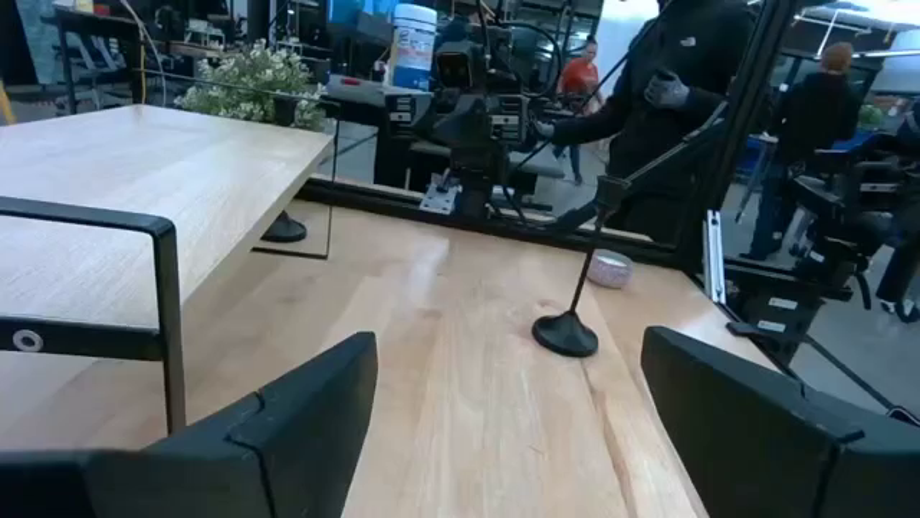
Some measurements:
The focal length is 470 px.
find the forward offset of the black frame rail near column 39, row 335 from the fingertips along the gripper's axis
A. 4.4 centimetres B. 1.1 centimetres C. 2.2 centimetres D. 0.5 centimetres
C.
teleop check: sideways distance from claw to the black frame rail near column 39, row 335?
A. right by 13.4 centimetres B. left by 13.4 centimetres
B.
